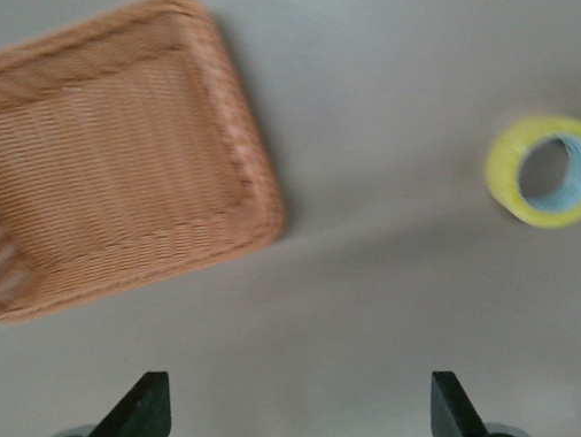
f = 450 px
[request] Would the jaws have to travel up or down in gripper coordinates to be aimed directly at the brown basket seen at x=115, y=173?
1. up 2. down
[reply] 1. up
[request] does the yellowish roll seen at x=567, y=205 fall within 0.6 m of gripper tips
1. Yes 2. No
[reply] 1. Yes
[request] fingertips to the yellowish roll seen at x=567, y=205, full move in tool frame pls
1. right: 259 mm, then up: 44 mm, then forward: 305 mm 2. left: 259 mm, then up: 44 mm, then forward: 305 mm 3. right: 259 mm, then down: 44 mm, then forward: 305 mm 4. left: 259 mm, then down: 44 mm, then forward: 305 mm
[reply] 1. right: 259 mm, then up: 44 mm, then forward: 305 mm
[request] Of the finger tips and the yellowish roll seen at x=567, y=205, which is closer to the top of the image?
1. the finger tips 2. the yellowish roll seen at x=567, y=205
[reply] 2. the yellowish roll seen at x=567, y=205
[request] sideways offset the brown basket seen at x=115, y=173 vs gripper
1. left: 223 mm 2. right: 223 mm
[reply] 1. left: 223 mm
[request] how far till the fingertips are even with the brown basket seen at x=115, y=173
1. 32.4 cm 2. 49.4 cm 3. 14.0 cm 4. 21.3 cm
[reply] 1. 32.4 cm
